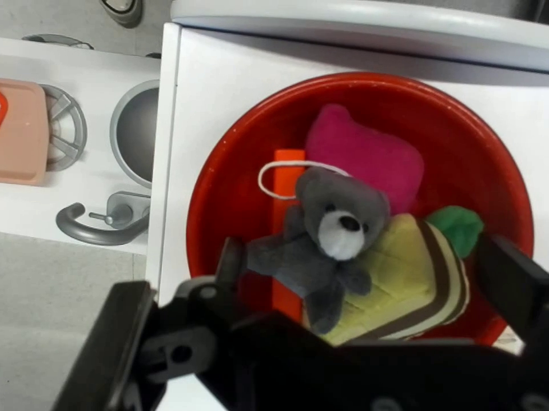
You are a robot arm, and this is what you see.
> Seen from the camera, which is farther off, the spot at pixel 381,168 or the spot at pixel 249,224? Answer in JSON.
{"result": "spot at pixel 249,224"}
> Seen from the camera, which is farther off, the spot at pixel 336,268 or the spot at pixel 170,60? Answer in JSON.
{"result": "spot at pixel 170,60"}
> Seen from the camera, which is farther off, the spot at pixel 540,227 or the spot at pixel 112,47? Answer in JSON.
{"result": "spot at pixel 112,47"}
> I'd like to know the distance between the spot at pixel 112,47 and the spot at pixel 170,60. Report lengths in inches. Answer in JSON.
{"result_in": 36.5}
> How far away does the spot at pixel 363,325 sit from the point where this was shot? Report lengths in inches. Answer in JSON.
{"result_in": 7.4}
